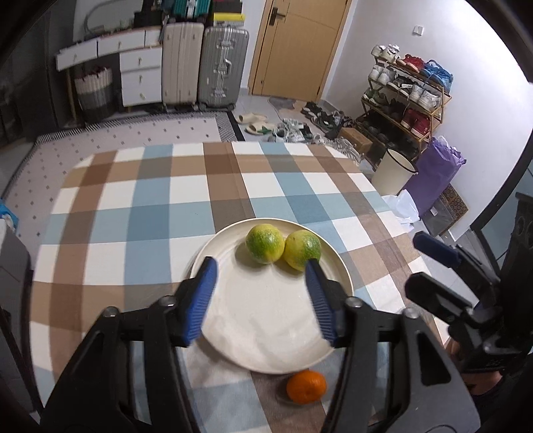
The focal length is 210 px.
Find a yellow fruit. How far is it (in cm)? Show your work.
Position in the image: (302, 244)
Opposite edges: (285, 260), (318, 237)
Span in the image = sqrt((318 - 285)^2 + (260 - 237)^2) = 40 px
Real span ≈ 5.0 cm
Depth = focal length * real span / span in the image = 210 * 5.0 / 40 = 26.2 cm
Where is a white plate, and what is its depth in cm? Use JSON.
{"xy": [260, 320], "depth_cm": 21.3}
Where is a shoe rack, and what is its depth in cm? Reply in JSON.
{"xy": [400, 68], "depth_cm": 100.8}
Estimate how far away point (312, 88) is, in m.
2.22
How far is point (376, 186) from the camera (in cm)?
125.4
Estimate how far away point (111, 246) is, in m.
0.23
